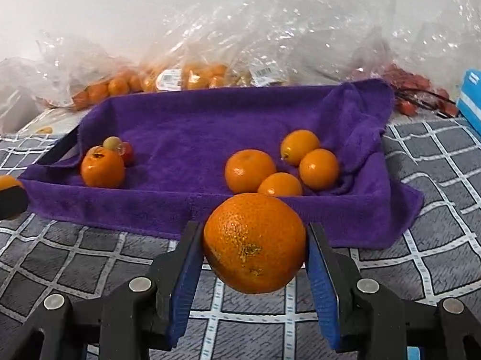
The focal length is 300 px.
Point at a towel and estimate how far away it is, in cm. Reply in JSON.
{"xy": [183, 137], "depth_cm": 33.1}
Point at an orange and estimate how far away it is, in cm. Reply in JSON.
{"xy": [255, 238], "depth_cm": 10.1}
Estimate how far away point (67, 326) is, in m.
0.06
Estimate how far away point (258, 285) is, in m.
0.10
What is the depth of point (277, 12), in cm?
39.0
